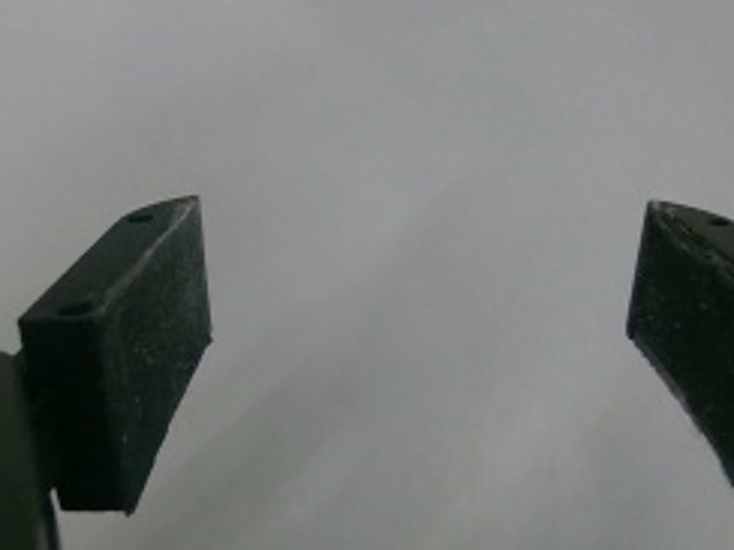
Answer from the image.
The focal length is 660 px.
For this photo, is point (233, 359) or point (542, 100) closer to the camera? point (233, 359)
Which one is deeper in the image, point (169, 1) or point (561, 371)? point (169, 1)
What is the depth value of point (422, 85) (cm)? 19.2
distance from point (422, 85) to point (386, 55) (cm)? 1.5
